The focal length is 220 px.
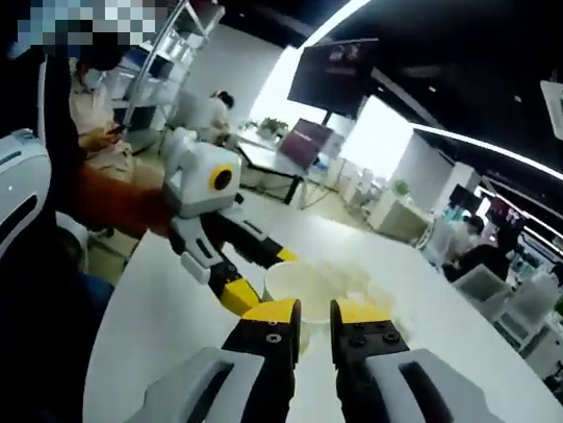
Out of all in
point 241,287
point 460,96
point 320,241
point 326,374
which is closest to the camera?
point 241,287

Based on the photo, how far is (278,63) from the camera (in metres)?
3.89

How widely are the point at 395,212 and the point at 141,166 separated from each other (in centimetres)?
399.6

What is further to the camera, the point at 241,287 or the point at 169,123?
the point at 169,123

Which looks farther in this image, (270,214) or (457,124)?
(457,124)

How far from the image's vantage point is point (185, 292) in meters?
0.32

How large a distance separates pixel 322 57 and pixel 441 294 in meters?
1.21

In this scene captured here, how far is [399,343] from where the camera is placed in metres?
0.06

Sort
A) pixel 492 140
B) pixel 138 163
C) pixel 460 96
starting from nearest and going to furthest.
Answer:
pixel 138 163, pixel 460 96, pixel 492 140

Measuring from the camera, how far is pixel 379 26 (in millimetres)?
1971

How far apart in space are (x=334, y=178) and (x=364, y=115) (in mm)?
1704

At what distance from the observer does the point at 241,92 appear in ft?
13.38

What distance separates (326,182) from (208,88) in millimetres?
3412

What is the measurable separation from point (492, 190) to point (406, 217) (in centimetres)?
388.1

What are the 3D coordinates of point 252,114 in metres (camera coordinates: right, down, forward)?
(-0.657, -2.012, 4.272)

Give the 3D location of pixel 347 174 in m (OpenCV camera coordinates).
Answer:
(1.521, -0.864, 4.930)

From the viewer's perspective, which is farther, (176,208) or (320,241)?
(320,241)

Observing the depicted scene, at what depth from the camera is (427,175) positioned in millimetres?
5320

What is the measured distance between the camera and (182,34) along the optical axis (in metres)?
2.34

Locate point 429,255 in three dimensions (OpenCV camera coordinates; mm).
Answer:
(1753, 565, 2185)

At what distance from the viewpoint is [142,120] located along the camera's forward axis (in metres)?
2.76

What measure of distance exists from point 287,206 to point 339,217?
9.848 ft

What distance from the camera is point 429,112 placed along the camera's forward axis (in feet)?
12.23
